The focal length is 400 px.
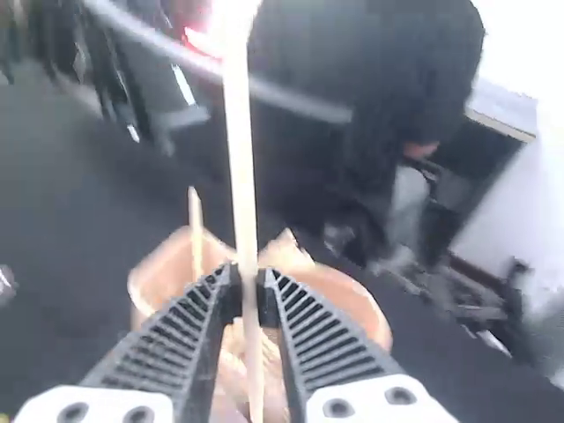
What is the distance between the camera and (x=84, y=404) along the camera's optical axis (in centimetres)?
7.3

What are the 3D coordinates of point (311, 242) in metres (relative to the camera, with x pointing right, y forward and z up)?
(0.029, 0.531, -0.042)

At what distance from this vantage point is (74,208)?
471mm

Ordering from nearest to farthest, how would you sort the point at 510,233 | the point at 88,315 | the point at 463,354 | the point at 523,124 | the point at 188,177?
the point at 88,315
the point at 463,354
the point at 188,177
the point at 523,124
the point at 510,233

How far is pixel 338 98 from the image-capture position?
1.993 feet

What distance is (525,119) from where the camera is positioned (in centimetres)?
129.5

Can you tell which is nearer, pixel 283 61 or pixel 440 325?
pixel 440 325

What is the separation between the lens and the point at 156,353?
90 millimetres

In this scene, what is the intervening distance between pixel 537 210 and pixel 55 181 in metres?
1.513

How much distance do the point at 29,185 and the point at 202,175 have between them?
0.212 m

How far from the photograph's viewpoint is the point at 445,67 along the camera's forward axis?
0.601 meters

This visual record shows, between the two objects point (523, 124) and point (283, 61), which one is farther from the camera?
point (523, 124)

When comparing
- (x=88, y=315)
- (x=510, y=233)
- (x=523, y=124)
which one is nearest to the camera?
(x=88, y=315)

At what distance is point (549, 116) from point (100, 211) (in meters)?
1.424

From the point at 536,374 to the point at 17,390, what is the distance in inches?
20.34

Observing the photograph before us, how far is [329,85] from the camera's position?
595mm

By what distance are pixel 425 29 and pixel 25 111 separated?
0.596m

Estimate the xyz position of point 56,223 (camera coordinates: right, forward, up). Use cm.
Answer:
(-26.1, 44.7, -1.3)

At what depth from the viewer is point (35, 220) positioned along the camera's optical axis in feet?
1.455

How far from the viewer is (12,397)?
0.308 m

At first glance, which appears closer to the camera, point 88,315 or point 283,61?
point 88,315

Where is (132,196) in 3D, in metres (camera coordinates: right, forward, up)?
(-0.202, 0.511, 0.019)

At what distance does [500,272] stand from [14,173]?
1658 millimetres
